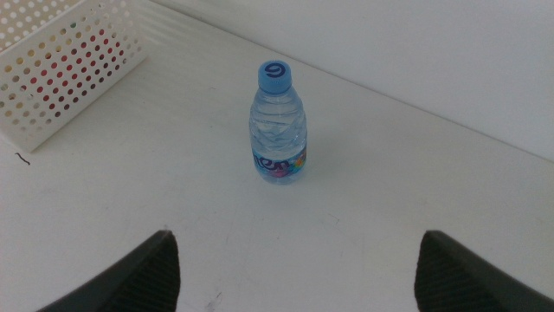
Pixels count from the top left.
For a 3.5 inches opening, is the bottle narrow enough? Yep.
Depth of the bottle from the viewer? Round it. About 15 inches.
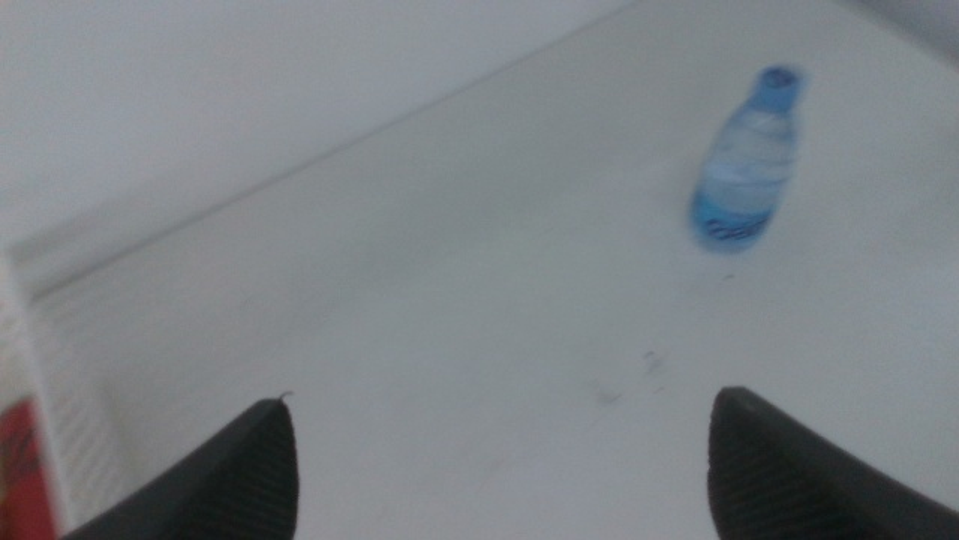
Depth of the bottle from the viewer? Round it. About 19 inches.
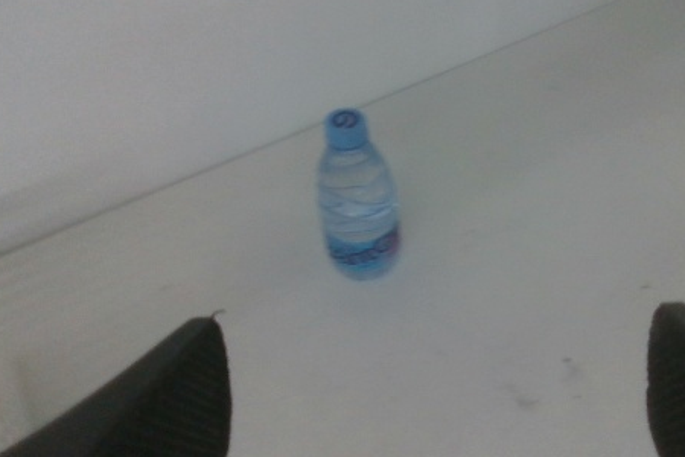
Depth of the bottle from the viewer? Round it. About 20 inches.
